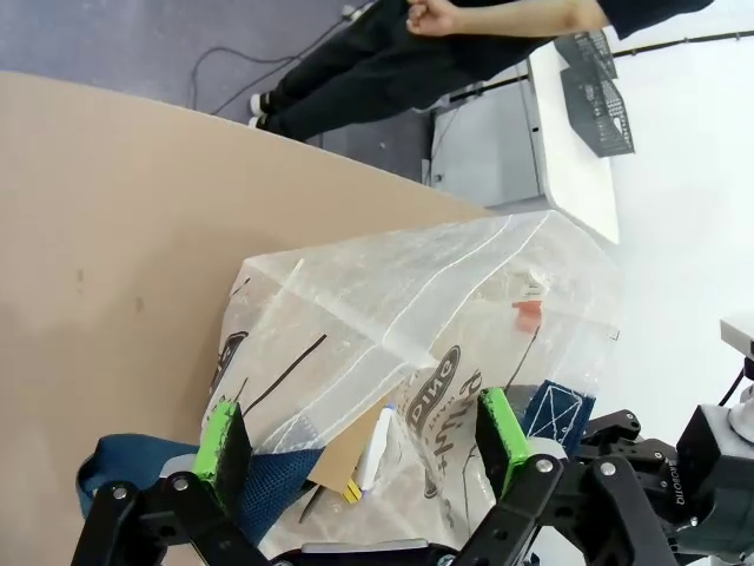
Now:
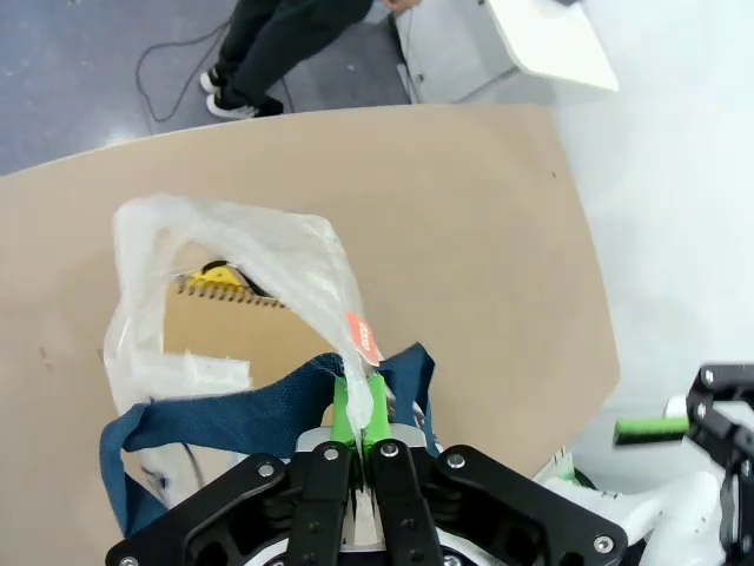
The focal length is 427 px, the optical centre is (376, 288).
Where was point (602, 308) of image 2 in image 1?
hidden
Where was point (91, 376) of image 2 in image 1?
[119, 321]
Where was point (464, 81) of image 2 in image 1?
[478, 195]
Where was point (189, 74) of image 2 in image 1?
[240, 88]
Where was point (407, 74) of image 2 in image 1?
[428, 170]
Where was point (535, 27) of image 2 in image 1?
[569, 168]
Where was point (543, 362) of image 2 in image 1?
hidden
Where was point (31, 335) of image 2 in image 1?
[74, 253]
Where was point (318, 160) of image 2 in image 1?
[382, 215]
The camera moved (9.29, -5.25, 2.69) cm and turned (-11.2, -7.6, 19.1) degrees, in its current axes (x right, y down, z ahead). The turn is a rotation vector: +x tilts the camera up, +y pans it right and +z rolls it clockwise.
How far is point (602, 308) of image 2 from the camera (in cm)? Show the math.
Match in image 1: hidden, so can't triangulate
Estimated depth: about 77.4 cm
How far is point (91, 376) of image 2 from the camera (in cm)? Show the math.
Match in image 1: (119, 321)
Lens distortion: too large to triangulate
Estimated depth: about 31.8 cm
